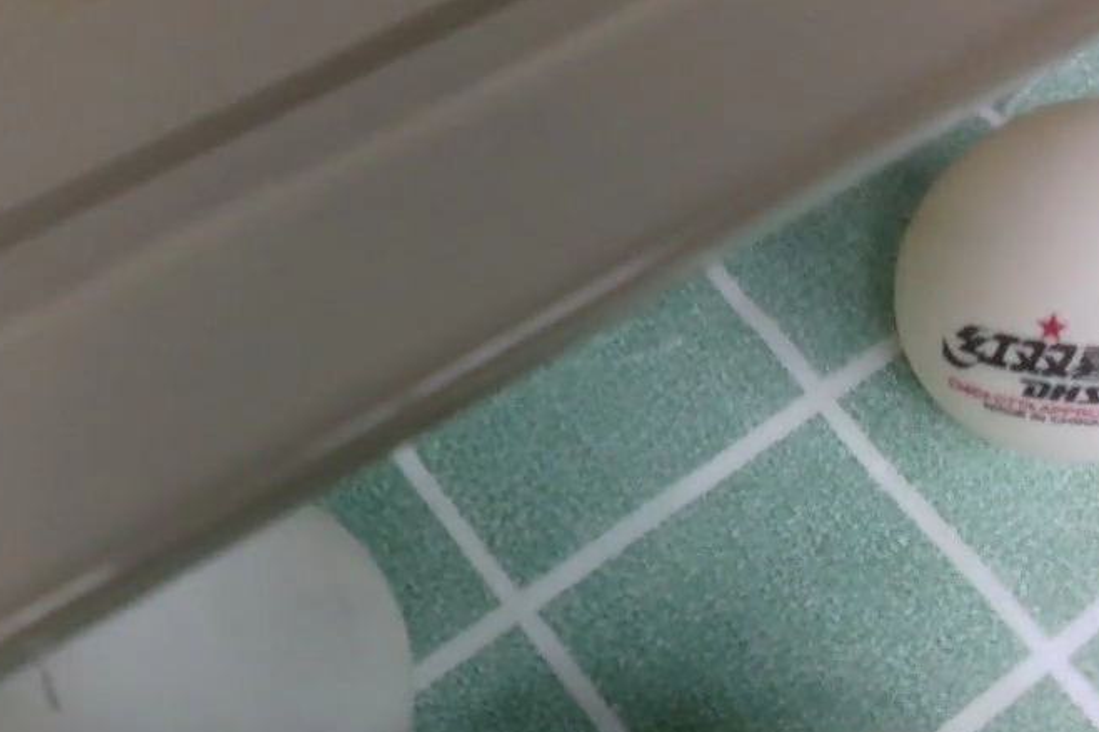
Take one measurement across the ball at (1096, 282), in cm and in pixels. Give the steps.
True size ≈ 3.8 cm
Edges: (1096, 99), (1096, 461)
Apparent size = 461 - 99 = 362 px
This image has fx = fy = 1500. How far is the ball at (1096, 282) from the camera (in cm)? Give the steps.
Depth = focal length · true size / apparent size = 1500 · 3.8 / 362 = 15.7 cm
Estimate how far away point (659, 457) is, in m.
0.173
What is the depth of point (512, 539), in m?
0.167
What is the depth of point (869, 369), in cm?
18.2
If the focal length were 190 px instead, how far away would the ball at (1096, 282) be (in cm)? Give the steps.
Depth = focal length · true size / apparent size = 190 · 3.8 / 362 = 2.0 cm
